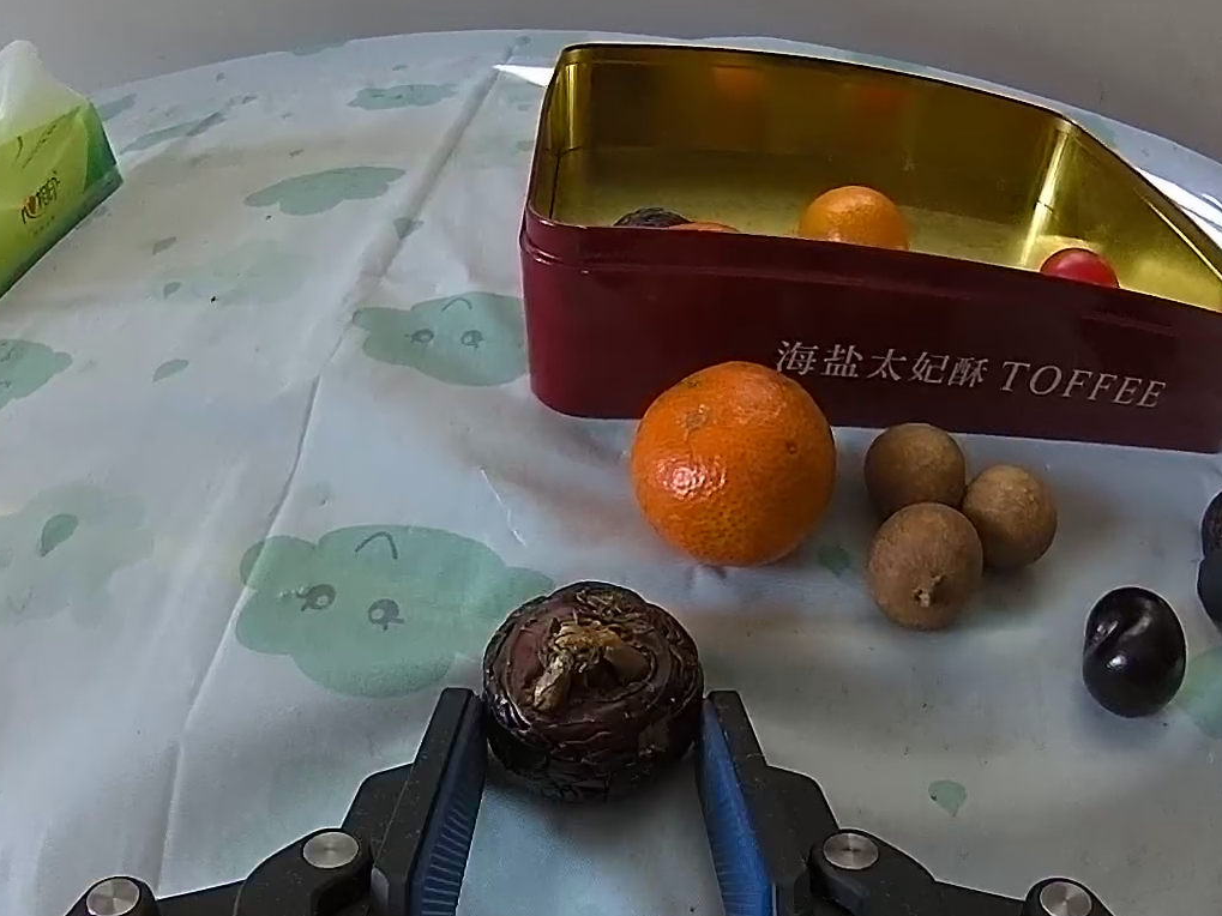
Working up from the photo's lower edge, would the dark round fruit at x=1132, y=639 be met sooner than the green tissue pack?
yes
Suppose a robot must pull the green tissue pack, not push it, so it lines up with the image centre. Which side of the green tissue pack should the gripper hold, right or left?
right
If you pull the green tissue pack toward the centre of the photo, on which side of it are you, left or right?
right
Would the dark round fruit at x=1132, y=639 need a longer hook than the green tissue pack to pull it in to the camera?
no
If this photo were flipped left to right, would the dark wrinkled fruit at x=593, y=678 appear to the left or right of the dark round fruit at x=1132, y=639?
right
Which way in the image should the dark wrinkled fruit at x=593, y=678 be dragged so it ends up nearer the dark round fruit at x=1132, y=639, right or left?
right
